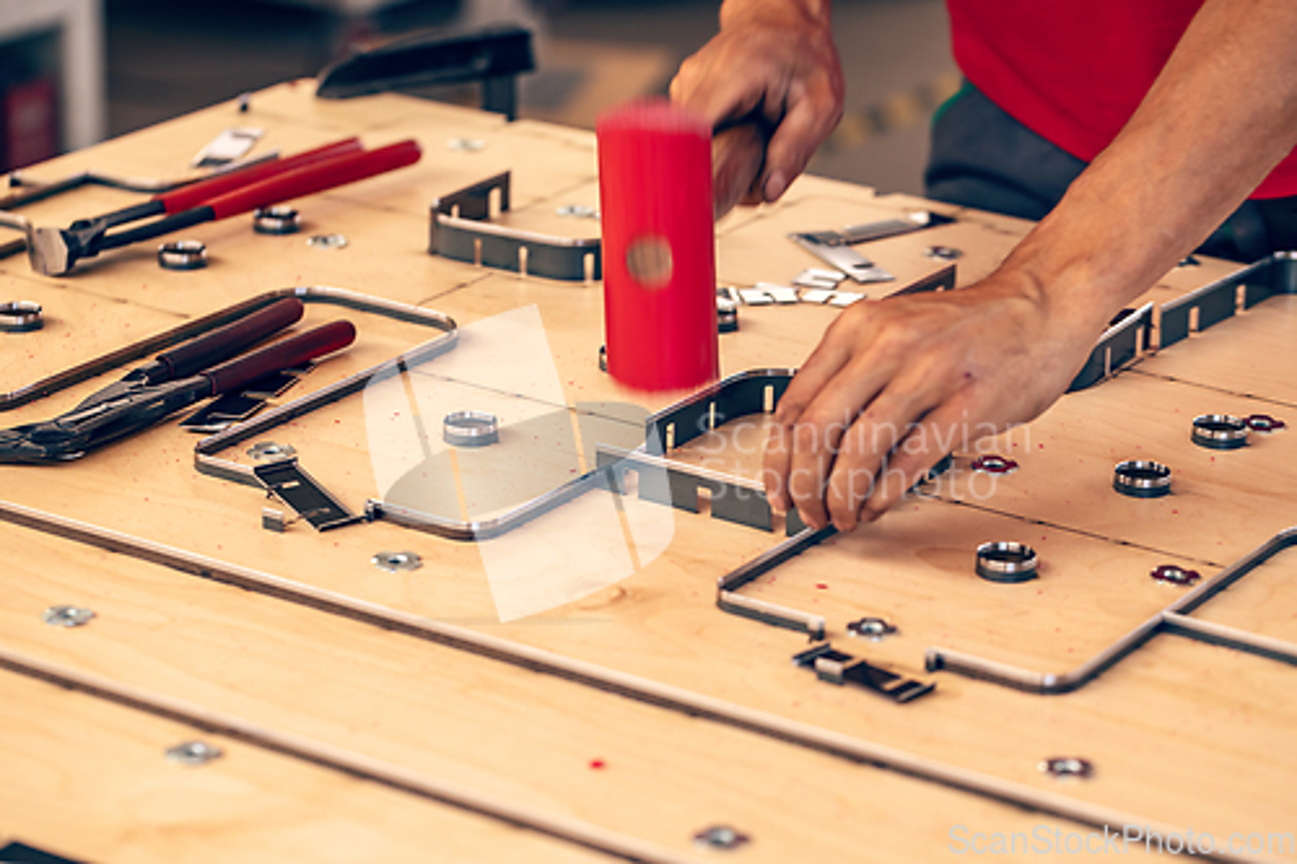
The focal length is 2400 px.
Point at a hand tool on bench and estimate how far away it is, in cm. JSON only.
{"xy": [216, 203], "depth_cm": 134.3}
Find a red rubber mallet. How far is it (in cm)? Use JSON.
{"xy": [657, 247], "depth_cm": 107.4}
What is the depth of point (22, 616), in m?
0.985
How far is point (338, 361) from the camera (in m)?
1.213
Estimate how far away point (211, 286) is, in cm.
129.1
